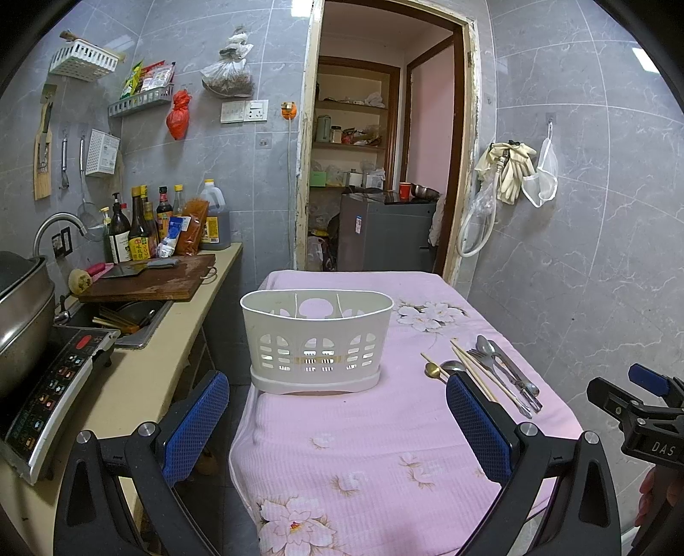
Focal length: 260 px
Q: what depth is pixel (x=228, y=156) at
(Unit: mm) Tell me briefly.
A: 782 millimetres, roughly.
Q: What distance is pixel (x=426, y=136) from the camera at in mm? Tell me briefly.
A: It's roughly 1532 millimetres from the lens.
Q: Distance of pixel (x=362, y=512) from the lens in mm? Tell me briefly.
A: Maybe 186 millimetres.
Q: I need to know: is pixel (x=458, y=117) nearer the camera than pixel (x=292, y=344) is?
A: No
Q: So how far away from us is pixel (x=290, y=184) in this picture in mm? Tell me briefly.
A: It's 888 millimetres away.
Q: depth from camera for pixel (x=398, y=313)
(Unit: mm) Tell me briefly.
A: It's about 560 millimetres away.
